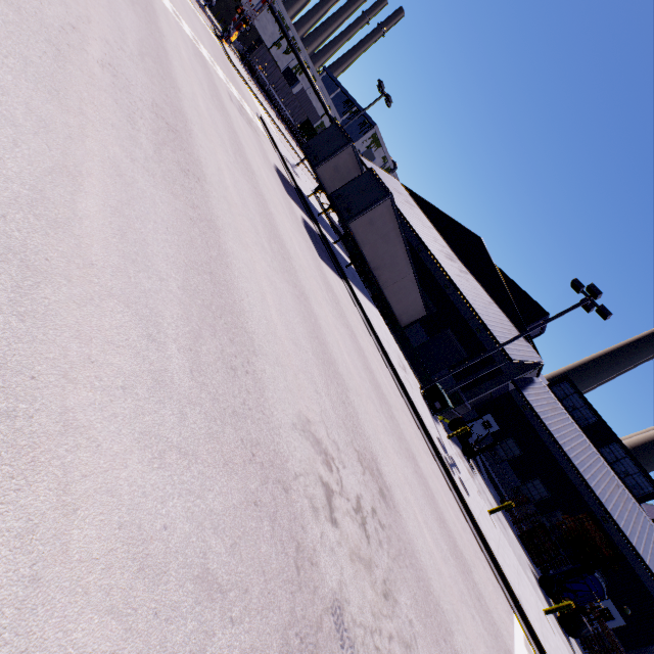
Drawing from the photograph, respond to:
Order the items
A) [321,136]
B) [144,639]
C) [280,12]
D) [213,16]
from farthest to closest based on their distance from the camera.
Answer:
[280,12] → [213,16] → [321,136] → [144,639]

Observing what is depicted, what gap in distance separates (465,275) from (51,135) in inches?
1081

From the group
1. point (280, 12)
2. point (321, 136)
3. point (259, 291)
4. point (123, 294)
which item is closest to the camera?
point (123, 294)

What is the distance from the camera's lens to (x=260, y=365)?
5352mm

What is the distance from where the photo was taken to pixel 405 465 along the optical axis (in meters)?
9.22

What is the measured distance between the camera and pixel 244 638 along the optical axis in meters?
2.71

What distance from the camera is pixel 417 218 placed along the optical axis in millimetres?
30000

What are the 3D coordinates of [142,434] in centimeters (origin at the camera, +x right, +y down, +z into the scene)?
(-164, 96, 291)

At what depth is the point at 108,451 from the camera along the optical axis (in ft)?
8.50

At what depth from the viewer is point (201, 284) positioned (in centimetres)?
517

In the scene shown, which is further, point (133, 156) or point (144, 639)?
point (133, 156)

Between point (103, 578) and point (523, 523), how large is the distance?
3009cm

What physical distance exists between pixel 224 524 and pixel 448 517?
366 inches

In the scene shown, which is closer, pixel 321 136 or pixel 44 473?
pixel 44 473

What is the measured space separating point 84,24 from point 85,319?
7849 mm

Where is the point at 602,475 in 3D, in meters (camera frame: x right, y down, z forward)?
(19.94, 10.76, 23.67)

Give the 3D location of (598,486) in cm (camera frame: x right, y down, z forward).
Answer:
(1816, 1071, 2189)

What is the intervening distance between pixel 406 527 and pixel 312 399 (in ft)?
11.3

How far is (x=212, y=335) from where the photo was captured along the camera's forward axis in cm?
465

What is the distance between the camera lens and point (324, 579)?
153 inches

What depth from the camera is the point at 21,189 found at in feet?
10.6

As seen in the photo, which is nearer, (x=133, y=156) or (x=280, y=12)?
(x=133, y=156)

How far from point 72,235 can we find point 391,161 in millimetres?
86002
